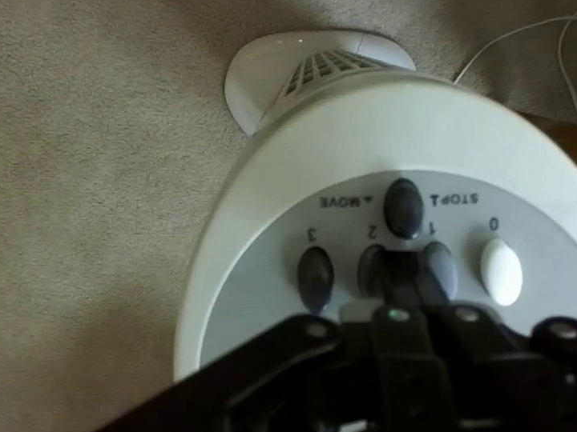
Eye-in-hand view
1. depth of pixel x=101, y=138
902 mm
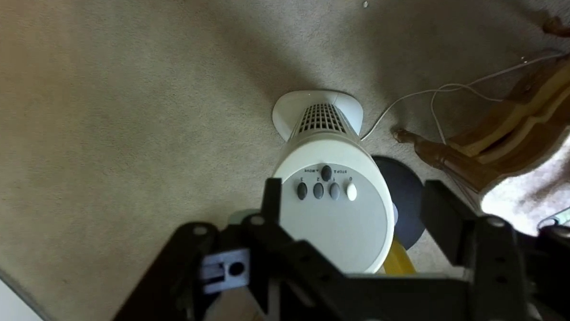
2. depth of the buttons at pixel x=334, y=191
378 mm
